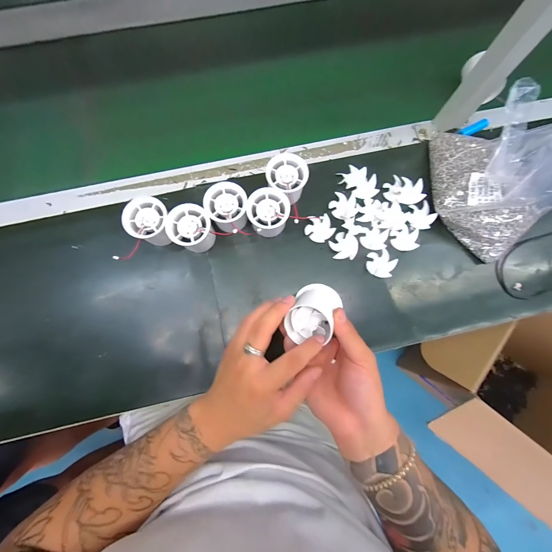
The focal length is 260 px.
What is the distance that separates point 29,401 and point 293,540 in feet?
1.282

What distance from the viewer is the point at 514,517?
91.3 cm

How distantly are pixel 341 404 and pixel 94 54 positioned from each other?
72.2 centimetres

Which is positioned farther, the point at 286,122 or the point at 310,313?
the point at 286,122

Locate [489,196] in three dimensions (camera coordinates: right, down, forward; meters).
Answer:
(0.296, -0.110, 0.354)

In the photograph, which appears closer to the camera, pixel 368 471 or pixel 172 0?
pixel 368 471

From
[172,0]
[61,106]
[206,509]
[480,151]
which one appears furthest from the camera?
[172,0]

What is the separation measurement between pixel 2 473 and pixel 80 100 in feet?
2.355

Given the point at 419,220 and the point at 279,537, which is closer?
the point at 279,537

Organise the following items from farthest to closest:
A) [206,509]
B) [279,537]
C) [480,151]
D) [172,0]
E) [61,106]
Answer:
[172,0] → [61,106] → [480,151] → [206,509] → [279,537]

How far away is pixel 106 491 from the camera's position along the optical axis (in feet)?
0.865

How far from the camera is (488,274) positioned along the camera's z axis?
38.6 cm

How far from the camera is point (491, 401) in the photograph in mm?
1121

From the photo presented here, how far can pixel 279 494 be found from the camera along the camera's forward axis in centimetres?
27.1

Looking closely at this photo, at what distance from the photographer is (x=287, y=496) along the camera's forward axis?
0.878 ft

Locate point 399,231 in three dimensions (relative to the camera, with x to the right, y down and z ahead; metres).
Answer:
(0.185, -0.066, 0.383)

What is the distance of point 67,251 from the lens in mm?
377

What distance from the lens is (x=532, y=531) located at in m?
0.865

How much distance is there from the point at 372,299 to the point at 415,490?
21.7cm

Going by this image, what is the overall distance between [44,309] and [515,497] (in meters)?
1.516

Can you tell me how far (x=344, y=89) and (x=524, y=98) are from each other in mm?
243

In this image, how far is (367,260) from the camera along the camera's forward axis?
0.380 metres

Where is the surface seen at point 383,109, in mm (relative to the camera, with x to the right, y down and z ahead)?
(184, -285, 438)
